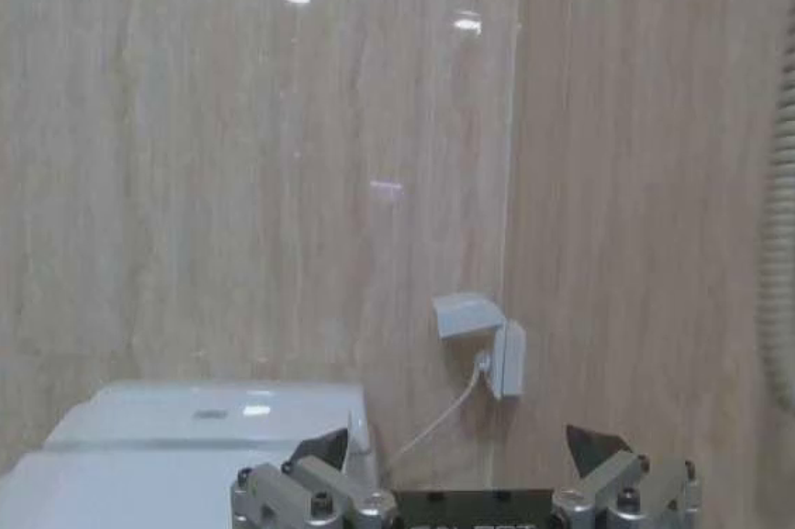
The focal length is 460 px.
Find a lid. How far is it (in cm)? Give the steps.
Position in the image: (138, 414)
Edge pixels: (67, 415), (365, 418)
Apparent size = √((365 − 67)² + (418 − 415)²) = 298 px
True size ≈ 38.5 cm
Depth = focal length × true size / apparent size = 460 × 38.5 / 298 = 59.4 cm
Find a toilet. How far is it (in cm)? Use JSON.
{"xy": [110, 519], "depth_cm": 47.3}
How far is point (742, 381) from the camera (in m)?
0.336
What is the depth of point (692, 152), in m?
0.400
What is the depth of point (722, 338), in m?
0.356
